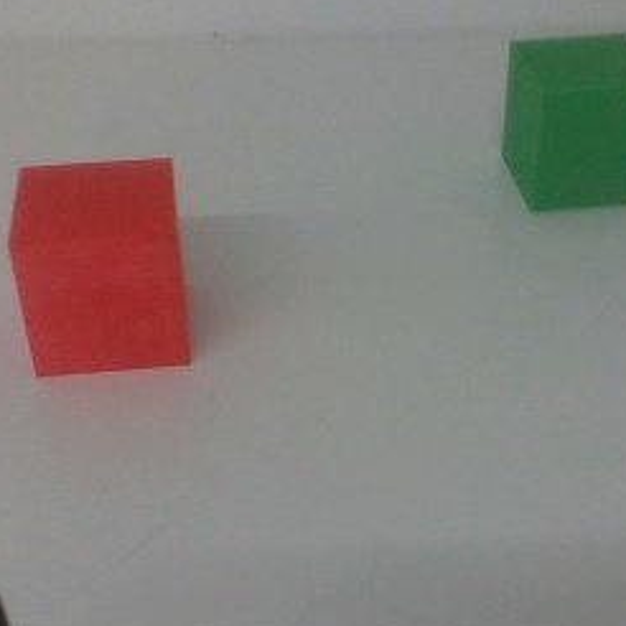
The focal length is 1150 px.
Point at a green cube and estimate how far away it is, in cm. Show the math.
Location: (586, 85)
Edges: (582, 36), (593, 204)
Span in pixels = sqrt((593 - 582)^2 + (204 - 36)^2) = 168 px
Actual span: about 6.7 cm
Depth = focal length * actual span / span in pixels = 1150 * 6.7 / 168 = 45.9 cm
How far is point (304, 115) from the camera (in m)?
0.534
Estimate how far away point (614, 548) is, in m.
0.306
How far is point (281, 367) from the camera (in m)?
0.376
